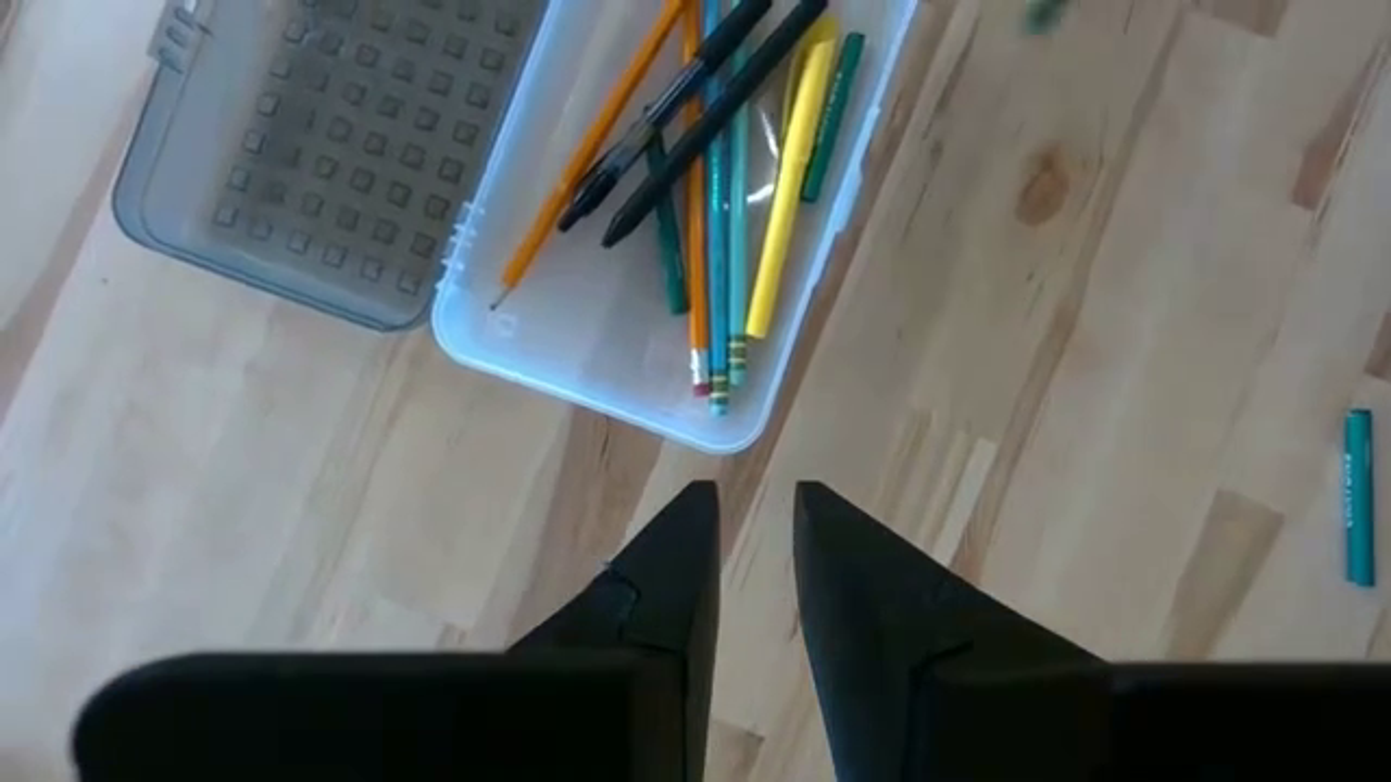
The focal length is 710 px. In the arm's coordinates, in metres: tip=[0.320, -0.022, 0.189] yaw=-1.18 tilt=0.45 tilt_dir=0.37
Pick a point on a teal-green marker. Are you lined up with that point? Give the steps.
Teal-green marker: at (1355, 463)
Where the gripper would land: (722, 485)
Gap right in the picture ≈ 0.271 m
Gap up in the picture ≈ 0.009 m
Picture right, in the arm's axes = (cos(yaw), sin(yaw)) = (cos(-1.18), sin(-1.18)) = (0.381, -0.925)
Picture up, in the arm's axes = (-sin(yaw), cos(yaw)) = (0.925, 0.381)
Move = gap right × picture right + gap up × picture up = 0.271 × (0.381, -0.925) + 0.009 × (0.925, 0.381) = (0.112, -0.247) m
Goal = tip + move = (0.320, -0.022) + (0.112, -0.247) = (0.432, -0.269) m
Length of the move = √(0.112² + (-0.247)²) = 0.271 m
Lined up (within 0.02 m)? 0.271 ≥ 0.02, so no
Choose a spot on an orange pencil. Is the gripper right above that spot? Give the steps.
Orange pencil: at (640, 66)
Where the gripper would land: (722, 485)
Gap right in the picture ≈ -0.034 m
Gap up in the picture ≈ 0.176 m
Picture right, in the arm's axes = (cos(yaw), sin(yaw)) = (cos(-1.18), sin(-1.18)) = (0.381, -0.925)
Picture up, in the arm's axes = (-sin(yaw), cos(yaw)) = (0.925, 0.381)
Move = gap right × picture right + gap up × picture up = -0.034 × (0.381, -0.925) + 0.176 × (0.925, 0.381) = (0.150, 0.099) m
Goal = tip + move = (0.320, -0.022) + (0.150, 0.099) = (0.470, 0.077) m
Length of the move = √(0.150² + 0.099²) = 0.180 m
Lined up (within 0.02 m)? 0.180 ≥ 0.02, so no
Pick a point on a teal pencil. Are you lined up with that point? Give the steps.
Teal pencil: at (742, 55)
Where the gripper would land: (722, 485)
Gap right in the picture ≈ 0.009 m
Gap up in the picture ≈ 0.183 m
Picture right, in the arm's axes = (cos(yaw), sin(yaw)) = (cos(-1.18), sin(-1.18)) = (0.381, -0.925)
Picture up, in the arm's axes = (-sin(yaw), cos(yaw)) = (0.925, 0.381)
Move = gap right × picture right + gap up × picture up = 0.009 × (0.381, -0.925) + 0.183 × (0.925, 0.381) = (0.173, 0.061) m
Goal = tip + move = (0.320, -0.022) + (0.173, 0.061) = (0.493, 0.039) m
Length of the move = √(0.173² + 0.061²) = 0.183 m
Lined up (within 0.02 m)? 0.183 ≥ 0.02, so no
